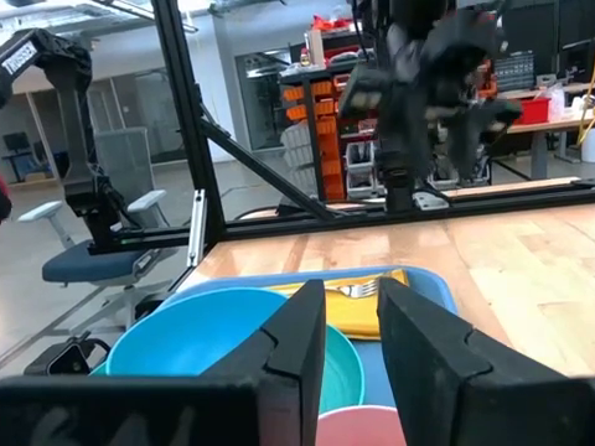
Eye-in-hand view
From the viewpoint of this photo, the surface at 98,316 is two hundred twenty-three centimetres away.
Of the surface at 547,94 and the surface at 496,105, the one with the larger depth is the surface at 547,94.
The distance from the surface at 462,208 to the surface at 496,105 is thirty-five centimetres.
